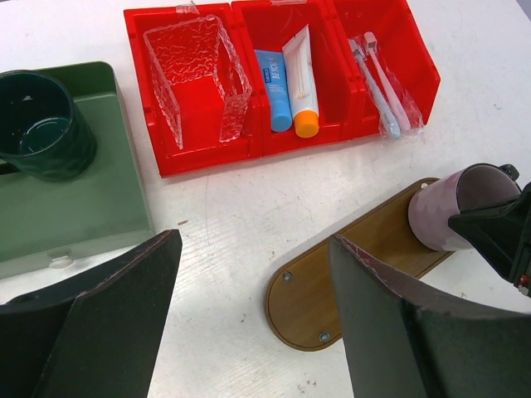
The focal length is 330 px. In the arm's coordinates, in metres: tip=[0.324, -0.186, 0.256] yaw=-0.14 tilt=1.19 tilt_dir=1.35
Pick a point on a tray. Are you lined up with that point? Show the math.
Tray: at (91, 215)
Spot straight below the gripper: (219, 276)
Error right in the picture ≈ -0.147 m
Error up in the picture ≈ 0.063 m
Picture right, in the arm's axes = (cos(yaw), sin(yaw)) = (cos(-0.14), sin(-0.14)) = (0.990, -0.140)
Picture up, in the arm's axes = (-sin(yaw), cos(yaw)) = (0.140, 0.990)
Move = error right × picture right + error up × picture up = -0.147 × (0.990, -0.140) + 0.063 × (0.140, 0.990) = (-0.137, 0.083) m
Target = tip + move = (0.324, -0.186) + (-0.137, 0.083) = (0.187, -0.103) m
Length of the move = √((-0.137)² + 0.083²) = 0.160 m
Lined up (within 0.02 m)? 0.160 ≥ 0.02, so no
